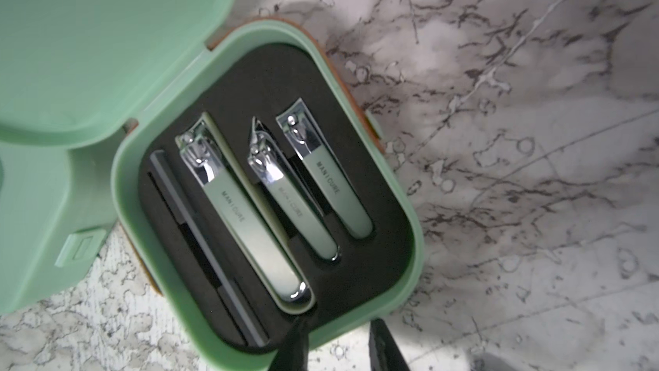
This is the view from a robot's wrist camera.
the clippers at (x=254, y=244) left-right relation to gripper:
left
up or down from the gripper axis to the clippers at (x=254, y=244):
up
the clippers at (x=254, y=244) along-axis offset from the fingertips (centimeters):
2.3
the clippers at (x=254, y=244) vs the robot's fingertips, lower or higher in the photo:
higher
